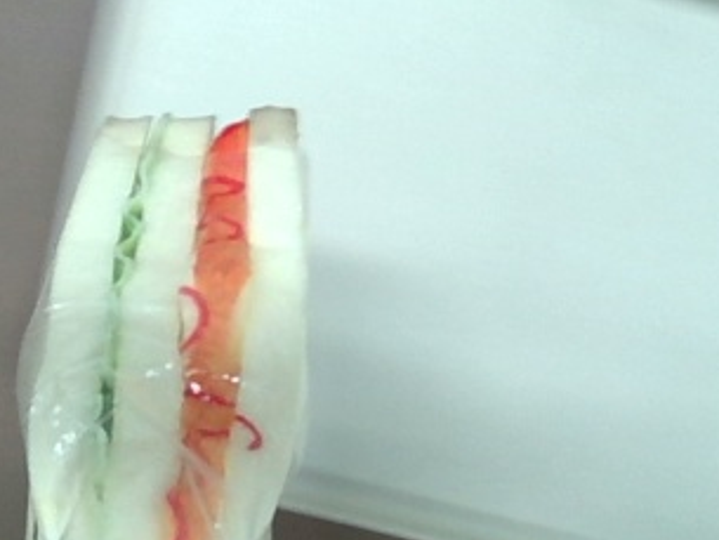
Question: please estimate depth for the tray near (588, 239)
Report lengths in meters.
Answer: About 0.431 m from the camera.

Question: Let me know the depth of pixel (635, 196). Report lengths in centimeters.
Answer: 43.0 cm from the camera.

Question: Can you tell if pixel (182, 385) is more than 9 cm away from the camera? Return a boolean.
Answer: true

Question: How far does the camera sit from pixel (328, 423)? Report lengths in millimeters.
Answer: 432 mm.

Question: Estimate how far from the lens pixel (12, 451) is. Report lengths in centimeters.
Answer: Maybe 41.7 cm.

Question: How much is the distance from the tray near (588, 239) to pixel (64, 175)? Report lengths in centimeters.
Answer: It comes to 23.6 cm.

